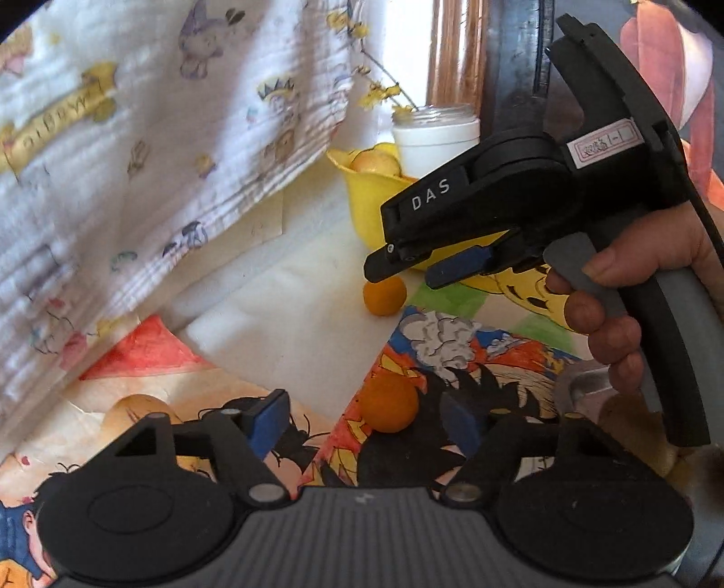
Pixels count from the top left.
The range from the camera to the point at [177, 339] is 8.4 inches.
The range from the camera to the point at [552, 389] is 8.1 inches.
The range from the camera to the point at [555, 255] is 5.3 inches.
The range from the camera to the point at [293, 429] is 6.9 inches.
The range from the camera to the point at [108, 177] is 4.5 inches.
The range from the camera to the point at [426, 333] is 9.9 inches.
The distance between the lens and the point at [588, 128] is 3.4 inches.
